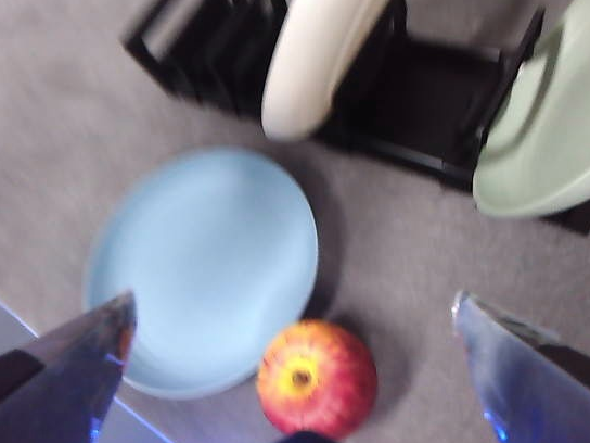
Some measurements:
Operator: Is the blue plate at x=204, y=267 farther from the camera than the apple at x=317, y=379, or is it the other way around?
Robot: The blue plate.
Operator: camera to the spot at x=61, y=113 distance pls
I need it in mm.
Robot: 544 mm.
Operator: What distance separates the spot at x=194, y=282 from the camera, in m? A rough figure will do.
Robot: 0.40 m.
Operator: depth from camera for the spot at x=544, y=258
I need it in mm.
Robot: 325 mm.
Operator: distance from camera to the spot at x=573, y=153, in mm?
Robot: 256 mm.
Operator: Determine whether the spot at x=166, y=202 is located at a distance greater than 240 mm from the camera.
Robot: Yes.
